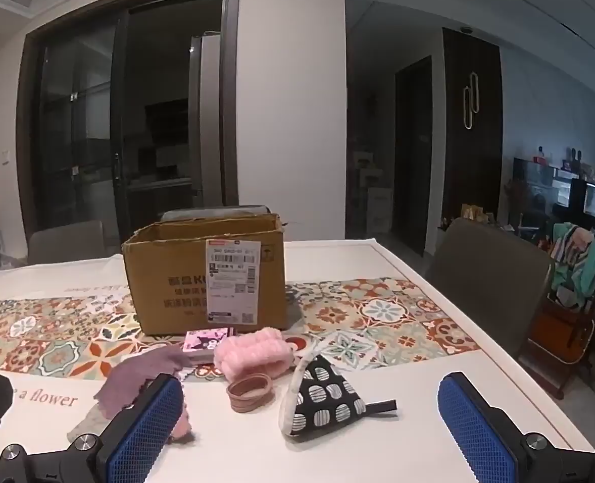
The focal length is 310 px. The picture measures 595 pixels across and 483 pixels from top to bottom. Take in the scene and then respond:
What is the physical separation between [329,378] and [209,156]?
65.62 inches

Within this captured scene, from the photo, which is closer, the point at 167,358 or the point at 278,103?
the point at 167,358

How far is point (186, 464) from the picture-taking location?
22.0 centimetres

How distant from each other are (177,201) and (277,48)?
242.7 cm

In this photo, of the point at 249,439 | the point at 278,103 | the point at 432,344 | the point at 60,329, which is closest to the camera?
the point at 249,439

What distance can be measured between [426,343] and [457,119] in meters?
2.599

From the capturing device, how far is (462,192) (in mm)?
2525

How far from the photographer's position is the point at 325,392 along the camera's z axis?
0.270 m

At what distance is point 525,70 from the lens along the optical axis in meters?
2.223

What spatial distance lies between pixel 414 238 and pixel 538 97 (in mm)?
2204

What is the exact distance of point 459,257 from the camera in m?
0.622

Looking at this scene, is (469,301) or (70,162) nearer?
(469,301)

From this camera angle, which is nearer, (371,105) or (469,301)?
(469,301)

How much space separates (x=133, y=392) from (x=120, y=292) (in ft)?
1.254

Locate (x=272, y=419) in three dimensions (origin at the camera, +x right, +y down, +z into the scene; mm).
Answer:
(-27, 181, 282)

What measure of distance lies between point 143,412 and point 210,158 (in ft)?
5.893

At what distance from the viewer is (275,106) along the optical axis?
1548 mm

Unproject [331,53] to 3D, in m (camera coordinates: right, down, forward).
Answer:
(0.173, -1.048, 1.488)

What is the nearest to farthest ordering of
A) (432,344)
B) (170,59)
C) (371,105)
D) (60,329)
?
(432,344)
(60,329)
(170,59)
(371,105)

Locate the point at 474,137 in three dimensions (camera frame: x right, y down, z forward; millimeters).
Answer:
(1568, -1000, 2386)

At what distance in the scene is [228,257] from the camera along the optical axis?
0.408 meters

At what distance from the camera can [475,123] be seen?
7.715 ft

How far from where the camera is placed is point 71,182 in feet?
5.320
